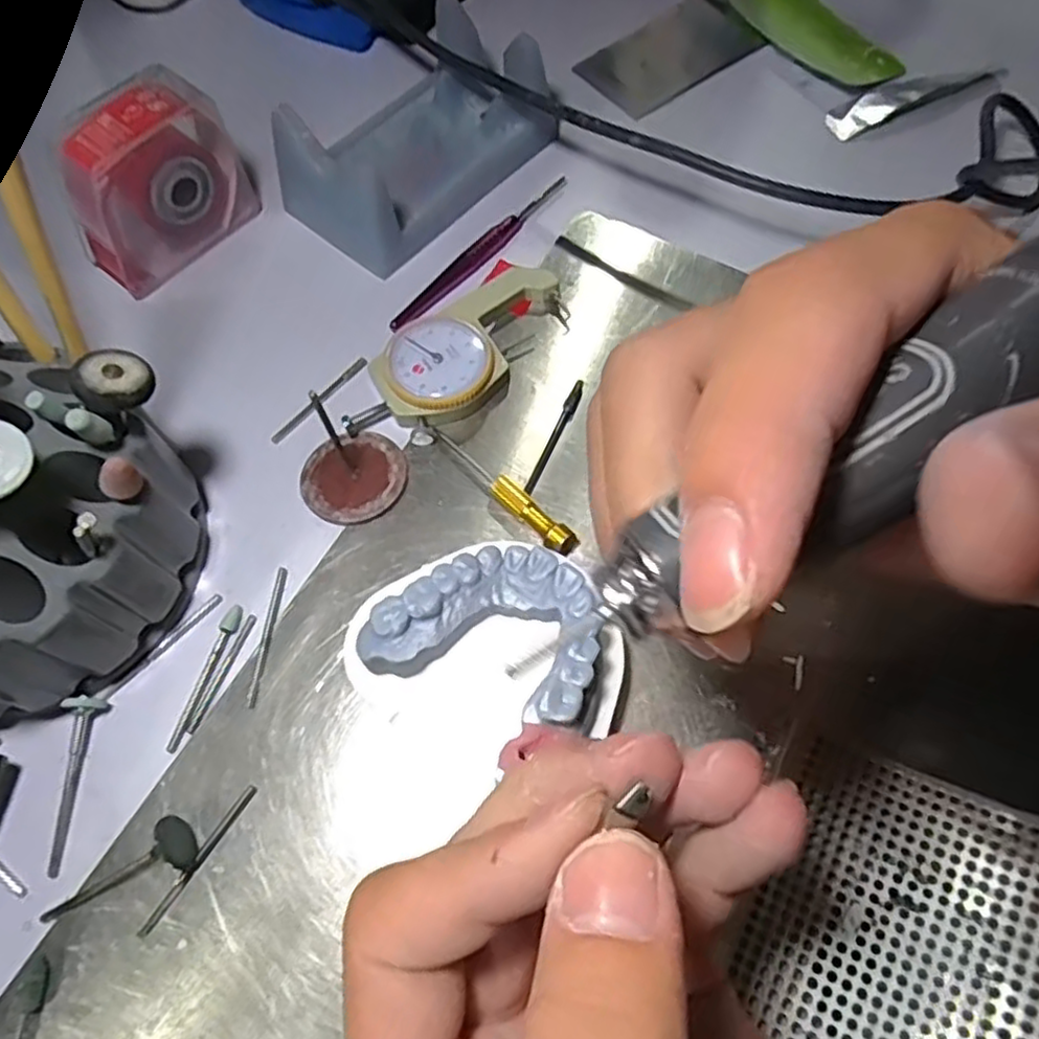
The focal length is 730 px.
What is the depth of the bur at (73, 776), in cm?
20.3
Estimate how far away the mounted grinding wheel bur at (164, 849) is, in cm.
19.6
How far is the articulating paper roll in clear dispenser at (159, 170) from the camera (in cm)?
26.8
